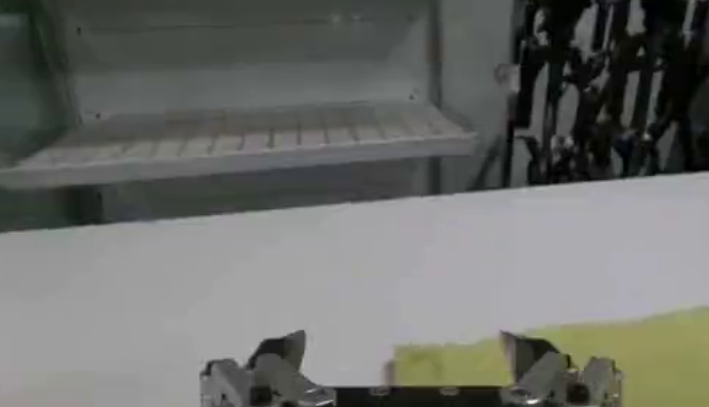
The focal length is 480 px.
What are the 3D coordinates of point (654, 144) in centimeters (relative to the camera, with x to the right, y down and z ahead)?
(83.1, -16.3, 129.5)

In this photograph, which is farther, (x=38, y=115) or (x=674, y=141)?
(x=674, y=141)

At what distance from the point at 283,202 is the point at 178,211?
274 mm

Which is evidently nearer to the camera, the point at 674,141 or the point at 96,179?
the point at 96,179

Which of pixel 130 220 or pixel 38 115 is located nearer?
pixel 38 115

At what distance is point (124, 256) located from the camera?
1.405ft

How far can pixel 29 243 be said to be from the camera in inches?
18.21

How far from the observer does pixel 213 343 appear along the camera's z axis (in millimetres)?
311

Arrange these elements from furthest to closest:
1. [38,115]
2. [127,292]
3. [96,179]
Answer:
[38,115] > [96,179] > [127,292]

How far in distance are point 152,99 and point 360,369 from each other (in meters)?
1.127

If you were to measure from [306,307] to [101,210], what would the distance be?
1112mm

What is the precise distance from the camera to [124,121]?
1199 mm

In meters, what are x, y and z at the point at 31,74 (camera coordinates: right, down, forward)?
(-0.704, -0.280, 1.087)

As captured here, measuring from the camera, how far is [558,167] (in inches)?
43.75

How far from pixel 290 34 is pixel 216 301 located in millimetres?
987

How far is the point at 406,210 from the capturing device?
19.53 inches

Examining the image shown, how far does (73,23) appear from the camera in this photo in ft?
3.757

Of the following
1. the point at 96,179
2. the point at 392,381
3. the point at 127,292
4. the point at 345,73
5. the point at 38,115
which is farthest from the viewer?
the point at 345,73

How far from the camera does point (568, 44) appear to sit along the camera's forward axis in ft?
3.491

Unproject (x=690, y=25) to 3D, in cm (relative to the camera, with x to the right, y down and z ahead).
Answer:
(95.8, -50.7, 133.8)

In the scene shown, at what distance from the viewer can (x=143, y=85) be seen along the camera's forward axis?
1209 millimetres

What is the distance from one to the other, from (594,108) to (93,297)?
99.5 centimetres

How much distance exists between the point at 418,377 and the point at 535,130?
1059 mm
